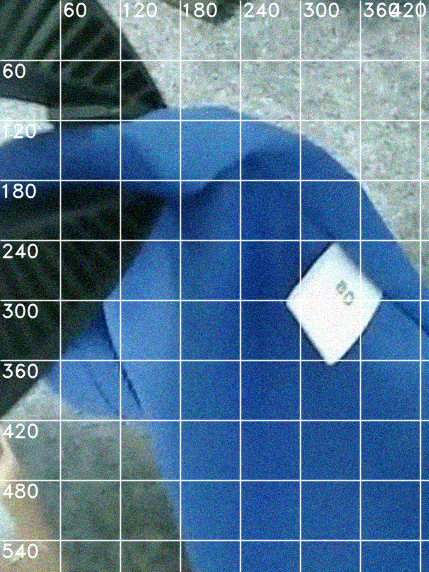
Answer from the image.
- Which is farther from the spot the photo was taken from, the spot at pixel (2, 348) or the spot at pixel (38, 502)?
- Of the spot at pixel (2, 348) and the spot at pixel (38, 502), the more distant from the viewpoint is the spot at pixel (38, 502).
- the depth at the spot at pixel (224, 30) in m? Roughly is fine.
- Measured from the camera, the spot at pixel (224, 30) is 0.23 metres away.
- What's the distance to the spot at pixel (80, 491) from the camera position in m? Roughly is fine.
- The distance from the camera to the spot at pixel (80, 491) is 0.23 metres.
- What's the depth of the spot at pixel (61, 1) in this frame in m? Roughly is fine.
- Along the camera's viewing axis, the spot at pixel (61, 1) is 0.10 metres out.
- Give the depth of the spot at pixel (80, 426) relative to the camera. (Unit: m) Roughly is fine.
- The camera sees the spot at pixel (80, 426) at a depth of 0.23 metres.
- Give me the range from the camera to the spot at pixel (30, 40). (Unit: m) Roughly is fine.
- The depth of the spot at pixel (30, 40) is 0.10 metres.
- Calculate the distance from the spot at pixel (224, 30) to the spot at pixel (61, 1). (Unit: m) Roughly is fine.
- The distance of the spot at pixel (224, 30) from the spot at pixel (61, 1) is about 0.14 metres.
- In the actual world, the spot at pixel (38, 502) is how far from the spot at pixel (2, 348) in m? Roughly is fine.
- The distance separating the spot at pixel (38, 502) and the spot at pixel (2, 348) is roughly 0.15 metres.
